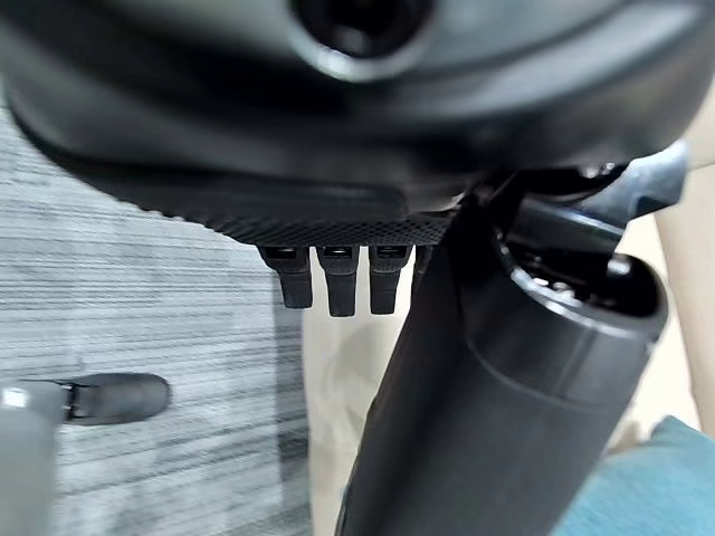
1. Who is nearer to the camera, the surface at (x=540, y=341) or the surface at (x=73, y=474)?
The surface at (x=540, y=341).
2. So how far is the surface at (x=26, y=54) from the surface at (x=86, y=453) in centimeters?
64.3cm.
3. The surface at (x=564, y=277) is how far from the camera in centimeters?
6.1cm.
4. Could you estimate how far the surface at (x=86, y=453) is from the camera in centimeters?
48.6cm.
